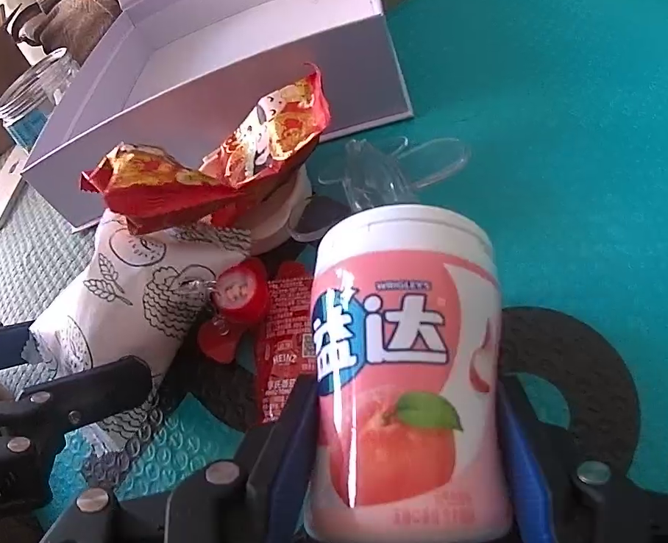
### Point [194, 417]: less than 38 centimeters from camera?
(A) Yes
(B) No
(A) Yes

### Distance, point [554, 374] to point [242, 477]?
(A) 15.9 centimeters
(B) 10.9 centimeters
(B) 10.9 centimeters

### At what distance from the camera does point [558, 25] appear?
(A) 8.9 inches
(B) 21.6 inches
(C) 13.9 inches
(A) 8.9 inches

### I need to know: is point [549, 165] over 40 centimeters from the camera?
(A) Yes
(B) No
(B) No

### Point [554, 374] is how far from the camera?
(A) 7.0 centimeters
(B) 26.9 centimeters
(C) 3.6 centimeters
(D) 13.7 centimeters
(D) 13.7 centimeters

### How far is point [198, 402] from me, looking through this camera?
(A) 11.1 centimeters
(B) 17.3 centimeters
(B) 17.3 centimeters

